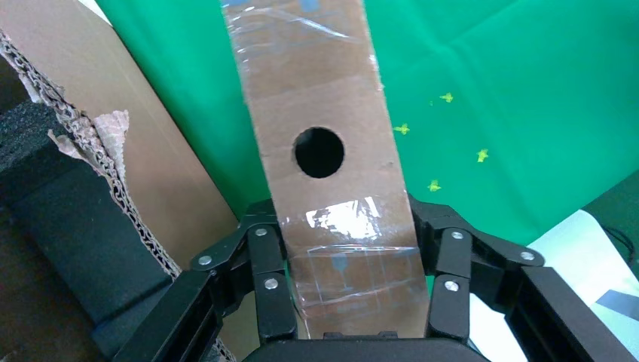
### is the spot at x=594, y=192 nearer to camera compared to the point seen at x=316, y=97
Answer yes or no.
No.

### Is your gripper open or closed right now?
It is open, with its fingers apart on either side of the taped cardboard.

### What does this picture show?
A black gripper is around a taped piece of brown cardboard with a round hole in it, above a green surface and beside an open cardboard box.

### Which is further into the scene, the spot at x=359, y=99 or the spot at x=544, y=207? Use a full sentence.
Between the spot at x=359, y=99 and the spot at x=544, y=207, the more distant from the lens is the spot at x=544, y=207.

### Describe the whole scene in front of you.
A brown cardboard piece covered in shiny clear tape, with a dark round hole, sits between the two black gripper fingers. Behind it is a bright green surface with a few small yellow marks on it. On the left is a cardboard box with a torn edge and black material inside, and something white lies at the lower right.

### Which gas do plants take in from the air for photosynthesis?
Plants take in carbon dioxide.

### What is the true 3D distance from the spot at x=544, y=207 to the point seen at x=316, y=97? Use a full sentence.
The distance of the spot at x=544, y=207 from the point seen at x=316, y=97 is about 0.436 m.

